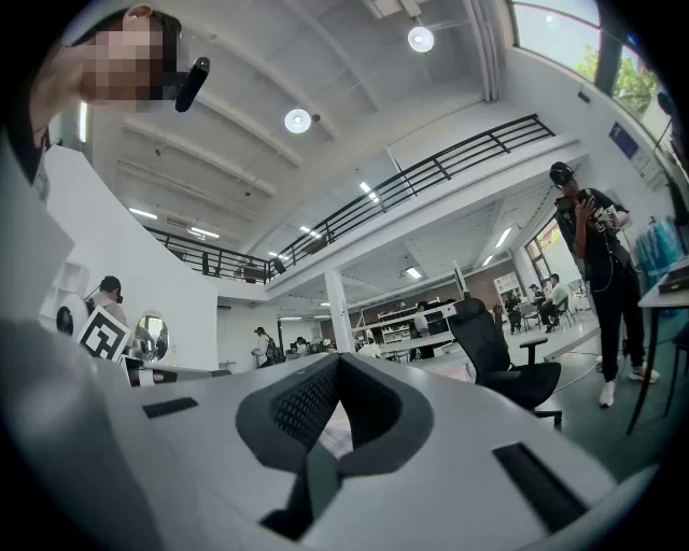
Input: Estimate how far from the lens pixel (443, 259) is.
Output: around 4.100 m
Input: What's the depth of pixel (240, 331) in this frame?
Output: around 4.443 m
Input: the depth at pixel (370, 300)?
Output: around 2.659 m
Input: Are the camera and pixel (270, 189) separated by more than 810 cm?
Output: no
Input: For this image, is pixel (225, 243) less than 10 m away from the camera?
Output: yes
